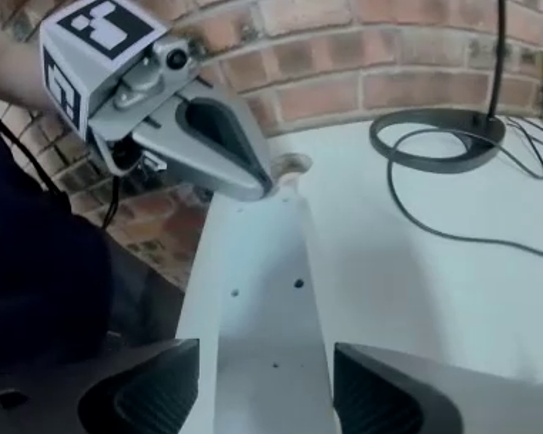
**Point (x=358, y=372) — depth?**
0.060 m.

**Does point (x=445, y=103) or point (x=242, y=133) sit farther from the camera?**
Point (x=445, y=103).

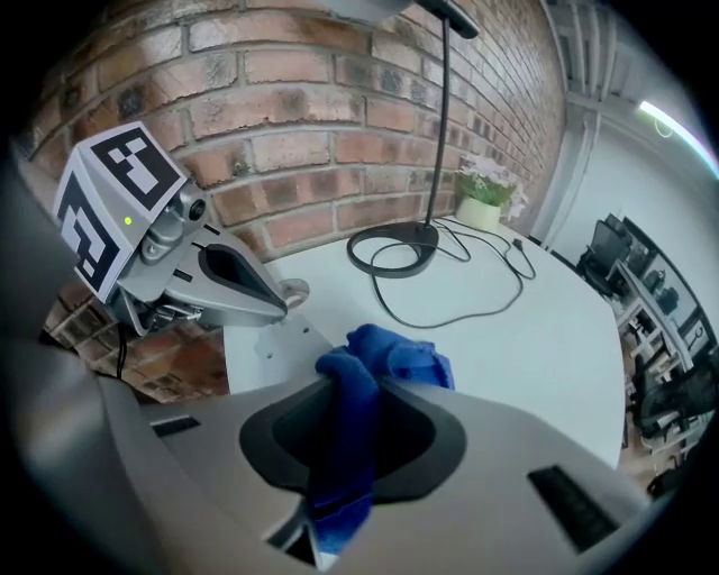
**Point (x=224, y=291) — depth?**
0.108 m.

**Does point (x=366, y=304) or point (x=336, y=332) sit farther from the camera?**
Point (x=366, y=304).

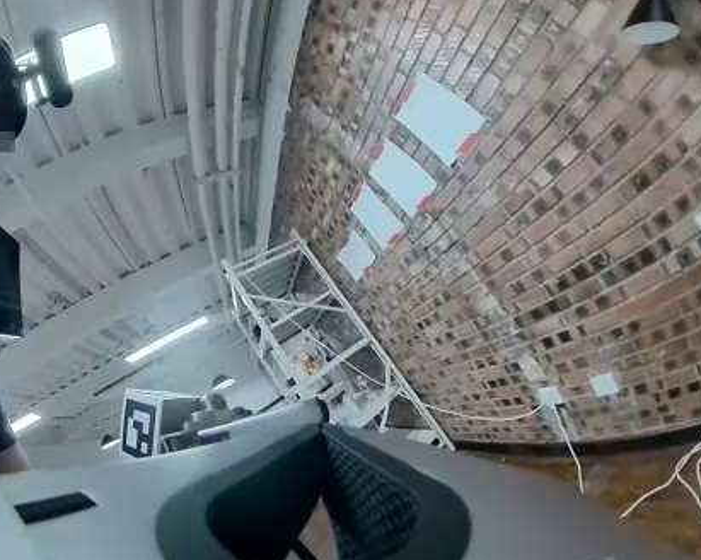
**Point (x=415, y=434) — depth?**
1.704 m.

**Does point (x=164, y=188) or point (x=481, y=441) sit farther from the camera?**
Point (x=164, y=188).

